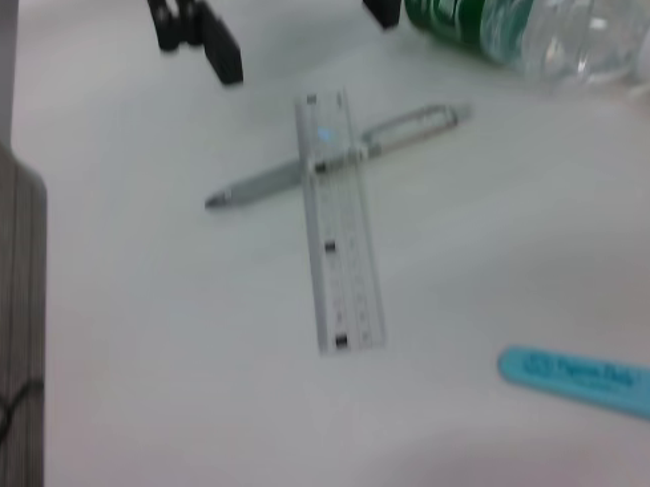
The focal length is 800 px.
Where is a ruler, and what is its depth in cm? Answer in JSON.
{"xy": [346, 288], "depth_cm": 36.5}
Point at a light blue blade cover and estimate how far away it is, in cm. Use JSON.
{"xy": [645, 393], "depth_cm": 29.4}
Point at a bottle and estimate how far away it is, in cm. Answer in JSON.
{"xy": [541, 15], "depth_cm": 39.8}
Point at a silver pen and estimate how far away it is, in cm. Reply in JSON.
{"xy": [432, 121], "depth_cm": 41.6}
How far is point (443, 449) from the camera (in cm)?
30.3
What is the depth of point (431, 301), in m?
0.349
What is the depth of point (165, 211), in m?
0.429
